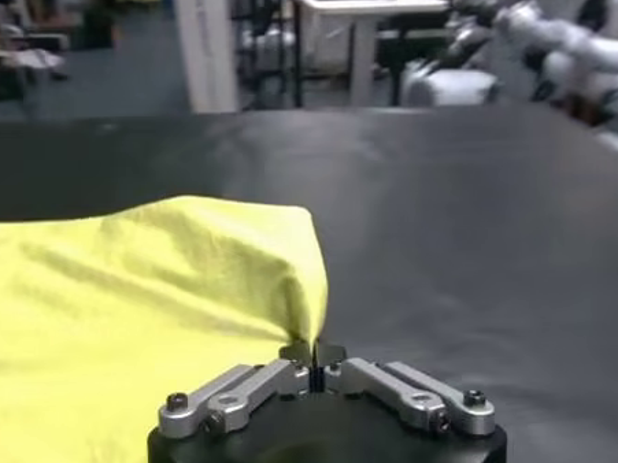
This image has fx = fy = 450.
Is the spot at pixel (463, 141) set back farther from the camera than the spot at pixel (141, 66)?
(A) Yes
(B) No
B
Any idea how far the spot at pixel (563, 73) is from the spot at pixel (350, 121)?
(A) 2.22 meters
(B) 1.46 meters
B
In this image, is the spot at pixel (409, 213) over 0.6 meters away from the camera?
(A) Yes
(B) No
B
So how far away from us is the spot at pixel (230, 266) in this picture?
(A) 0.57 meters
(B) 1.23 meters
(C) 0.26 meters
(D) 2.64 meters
C
